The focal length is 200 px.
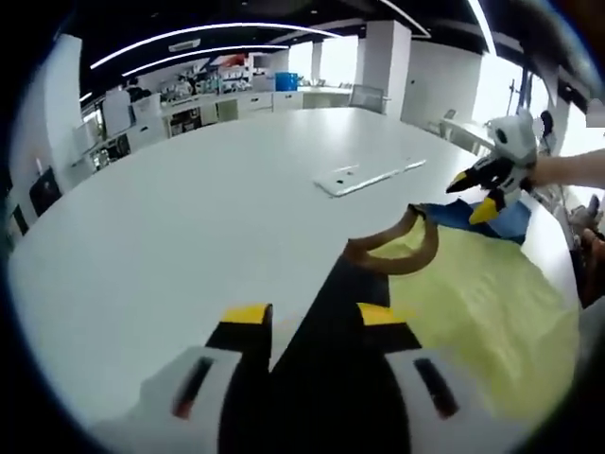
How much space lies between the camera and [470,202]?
0.292m

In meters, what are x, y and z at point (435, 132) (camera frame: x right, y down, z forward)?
(1.899, -1.360, 2.411)

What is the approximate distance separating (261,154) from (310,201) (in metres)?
0.182

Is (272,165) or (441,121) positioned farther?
(441,121)

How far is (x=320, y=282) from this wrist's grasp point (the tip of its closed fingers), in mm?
47

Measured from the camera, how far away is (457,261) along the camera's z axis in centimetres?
18.0

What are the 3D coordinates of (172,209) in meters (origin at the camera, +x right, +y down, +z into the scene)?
(-0.197, -0.017, 0.234)

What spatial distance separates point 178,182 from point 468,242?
1.513ft

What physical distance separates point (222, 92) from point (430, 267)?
6007 millimetres

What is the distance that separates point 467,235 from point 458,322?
0.142 metres

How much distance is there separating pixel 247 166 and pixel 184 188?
0.116 meters

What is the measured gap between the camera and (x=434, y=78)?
124.35 inches

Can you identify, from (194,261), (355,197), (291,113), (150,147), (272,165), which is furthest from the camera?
(291,113)

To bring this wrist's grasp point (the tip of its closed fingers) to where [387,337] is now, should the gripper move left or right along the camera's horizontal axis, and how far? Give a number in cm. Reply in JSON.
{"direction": "right", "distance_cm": 3.8}

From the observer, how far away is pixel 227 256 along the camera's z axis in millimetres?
184

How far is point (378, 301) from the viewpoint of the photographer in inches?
5.90

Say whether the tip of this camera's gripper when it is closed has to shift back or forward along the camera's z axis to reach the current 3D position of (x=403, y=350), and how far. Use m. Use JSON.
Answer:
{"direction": "back", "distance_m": 0.059}

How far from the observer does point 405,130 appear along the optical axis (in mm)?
659

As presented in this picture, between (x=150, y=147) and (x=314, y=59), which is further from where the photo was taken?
(x=314, y=59)

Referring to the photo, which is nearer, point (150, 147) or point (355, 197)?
point (355, 197)

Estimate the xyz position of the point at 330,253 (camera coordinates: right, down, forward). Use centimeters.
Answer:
(1.9, 3.2, 19.5)

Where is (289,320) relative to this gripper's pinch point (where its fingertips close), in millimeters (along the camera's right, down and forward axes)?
(-14, 26, 17)

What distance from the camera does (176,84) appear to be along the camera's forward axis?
3.417 meters

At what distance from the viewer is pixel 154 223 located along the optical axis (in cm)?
20.9

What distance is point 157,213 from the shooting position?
225 millimetres

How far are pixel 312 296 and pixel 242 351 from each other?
9.8cm

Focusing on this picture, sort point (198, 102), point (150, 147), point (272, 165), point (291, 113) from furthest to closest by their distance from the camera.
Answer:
point (198, 102), point (291, 113), point (150, 147), point (272, 165)
